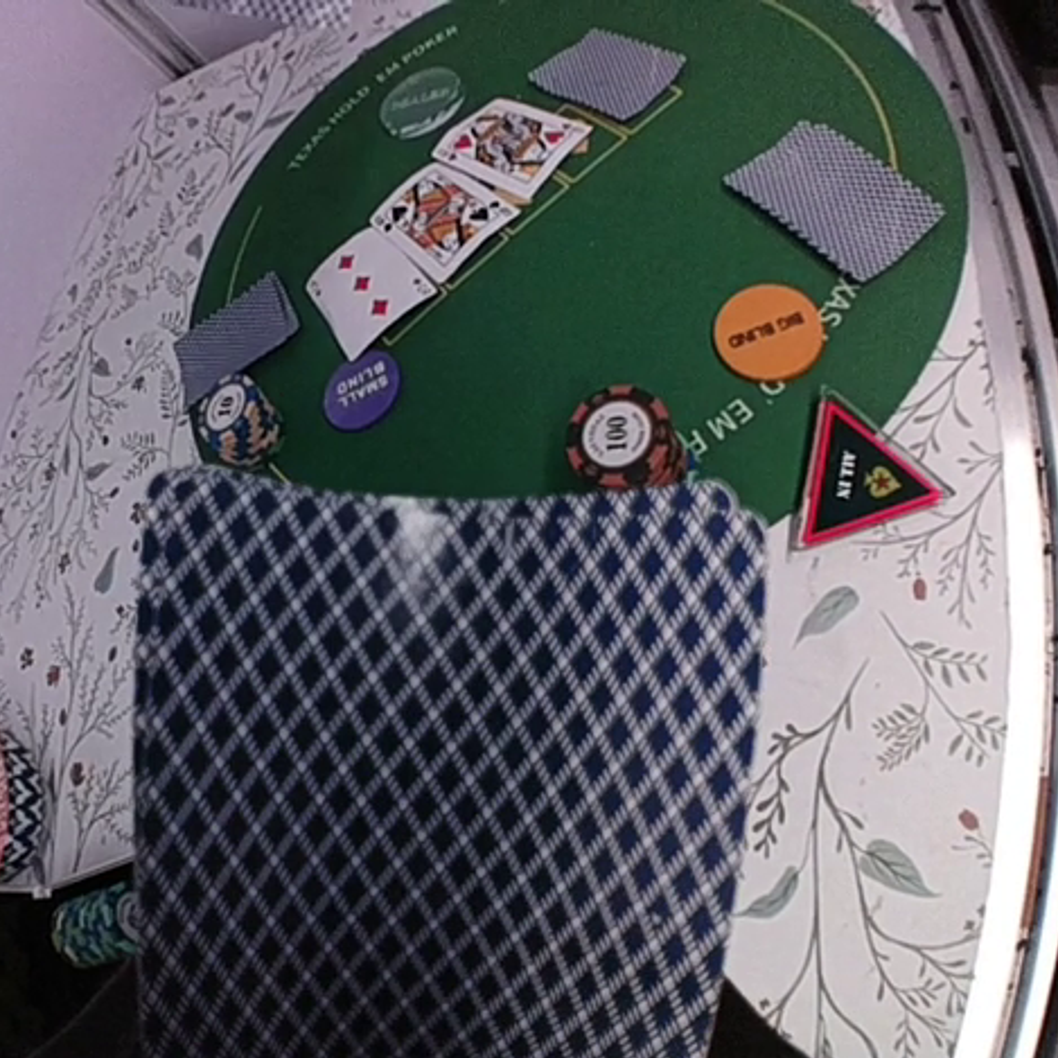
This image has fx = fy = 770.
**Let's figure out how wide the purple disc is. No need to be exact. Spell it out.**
Two inches.

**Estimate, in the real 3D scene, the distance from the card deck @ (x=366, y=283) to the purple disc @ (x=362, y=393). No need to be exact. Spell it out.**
Three inches.

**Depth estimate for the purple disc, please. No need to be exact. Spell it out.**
Sixteen inches.

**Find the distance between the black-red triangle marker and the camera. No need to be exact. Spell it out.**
Ten inches.

